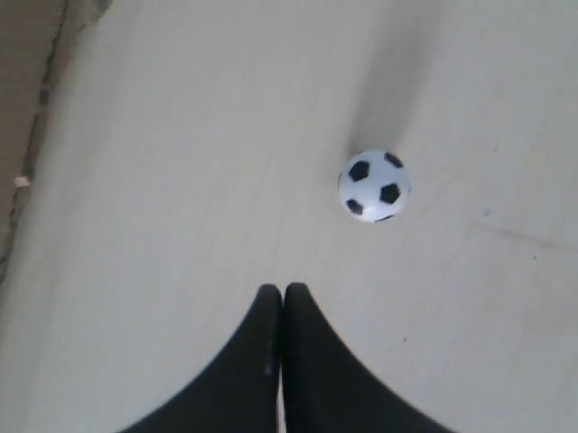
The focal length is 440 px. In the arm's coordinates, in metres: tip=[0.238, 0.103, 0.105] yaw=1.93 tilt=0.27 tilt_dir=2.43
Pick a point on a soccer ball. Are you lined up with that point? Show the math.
Soccer ball: at (374, 180)
Where the gripper would land: (229, 209)
Offset right in the picture ≈ 0.063 m
Offset up in the picture ≈ 0.021 m
Picture right, in the arm's axes = (cos(yaw), sin(yaw)) = (cos(1.93), sin(1.93)) = (-0.352, 0.936)
Picture up, in the arm's axes = (-sin(yaw), cos(yaw)) = (-0.936, -0.352)
Move = offset right · picture right + offset up · picture up = 0.063 · (-0.352, 0.936) + 0.021 · (-0.936, -0.352) = (-0.042, 0.052) m
Goal = tip + move = (0.238, 0.103) + (-0.042, 0.052) = (0.196, 0.155) m
Distance to move = √((-0.042)² + 0.052²) = 0.067 m
Lined up (within 0.02 m)? 0.067 ≥ 0.02, so no
